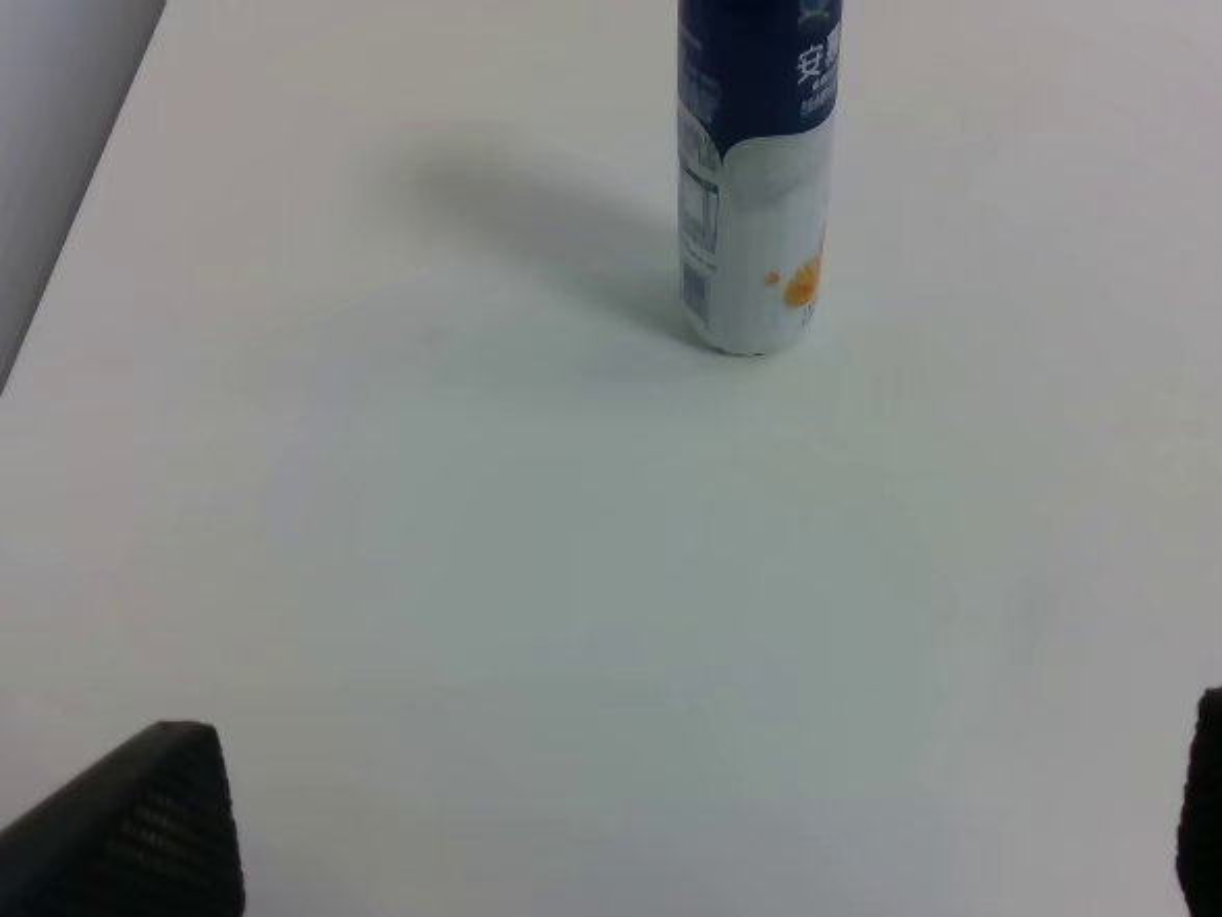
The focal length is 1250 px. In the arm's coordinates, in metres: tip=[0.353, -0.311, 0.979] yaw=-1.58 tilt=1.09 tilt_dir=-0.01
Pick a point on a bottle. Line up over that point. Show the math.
Bottle: pixel (753, 192)
Going straight down, the gripper lands: below the image
Offset right in the image ≈ 0.022 m
Offset up in the image ≈ 0.234 m
Image right, in the arm's axes = (cos(yaw), sin(yaw)) = (cos(-1.58), sin(-1.58)) = (-0.009, -1.000)
Image up, in the arm's axes = (-sin(yaw), cos(yaw)) = (1.000, -0.009)
Move = offset right × image right + offset up × image up = 0.022 × (-0.009, -1.000) + 0.234 × (1.000, -0.009) = (0.234, -0.024) m
New position = tip + move = (0.353, -0.311) + (0.234, -0.024) = (0.587, -0.335) m
Distance to move = √(0.234² + (-0.024)²) = 0.235 m
Lined up before the move (within 0.02 m)? 0.235 ≥ 0.02, so no
